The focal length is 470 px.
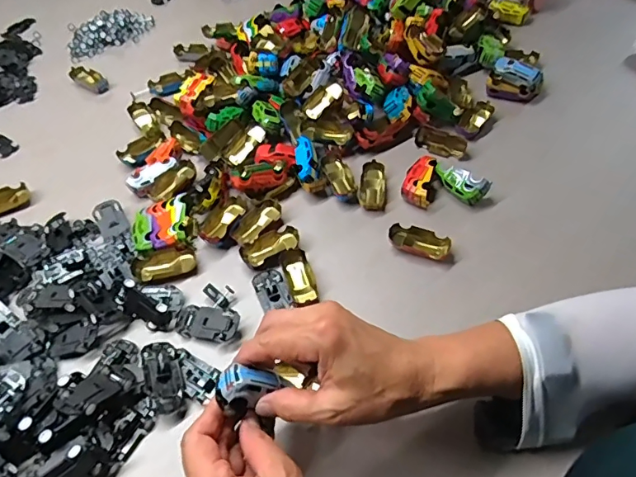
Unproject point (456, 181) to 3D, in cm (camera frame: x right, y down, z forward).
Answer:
(15.6, -6.4, 52.5)

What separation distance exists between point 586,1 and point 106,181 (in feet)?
2.368

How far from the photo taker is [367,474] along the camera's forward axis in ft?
1.250

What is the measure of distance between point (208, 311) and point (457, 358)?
24.5 centimetres

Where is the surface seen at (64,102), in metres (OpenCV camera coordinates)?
(-0.375, -0.202, 0.706)

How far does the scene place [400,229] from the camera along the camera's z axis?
1.664 feet

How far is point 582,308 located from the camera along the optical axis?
0.364 metres

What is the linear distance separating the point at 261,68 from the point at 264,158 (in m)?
0.159

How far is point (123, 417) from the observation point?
0.405 meters

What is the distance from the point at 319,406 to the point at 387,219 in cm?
26.8

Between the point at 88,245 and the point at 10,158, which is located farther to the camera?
the point at 10,158

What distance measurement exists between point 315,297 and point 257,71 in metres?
0.350

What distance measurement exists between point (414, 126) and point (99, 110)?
1.485ft

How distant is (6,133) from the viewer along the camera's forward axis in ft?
2.197

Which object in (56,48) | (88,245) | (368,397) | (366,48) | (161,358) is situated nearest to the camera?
(368,397)

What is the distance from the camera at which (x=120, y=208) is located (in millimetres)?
554

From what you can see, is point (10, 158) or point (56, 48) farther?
point (56, 48)

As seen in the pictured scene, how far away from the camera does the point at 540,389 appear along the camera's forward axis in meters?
0.334

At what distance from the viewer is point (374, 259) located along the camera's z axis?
0.502 meters

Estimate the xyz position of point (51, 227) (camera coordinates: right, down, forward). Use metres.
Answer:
(-0.297, -0.013, 0.534)

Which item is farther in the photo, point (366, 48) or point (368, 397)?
point (366, 48)

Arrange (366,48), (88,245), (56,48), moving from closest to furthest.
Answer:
1. (88,245)
2. (366,48)
3. (56,48)

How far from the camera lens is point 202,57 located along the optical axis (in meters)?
0.741
